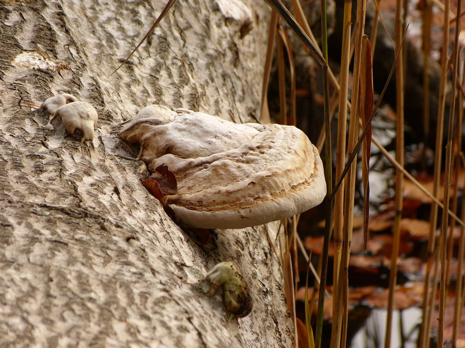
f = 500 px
Quick question, how long is the dry grass blade at pixel 367,138 (centimetres)? A rough figure will do. Spell it out.
Answer: Fifteen centimetres
From this vantage point, how far off is the fungus cap at pixel 231,169 (centimetres)? A rough figure will do. Spell it out.
Answer: Thirty-three centimetres
Guess how far the dry grass blade at pixel 367,138 is from the lens. I need it in centimetres. A rough figure will do. Spell it out.
Answer: Thirty-five centimetres
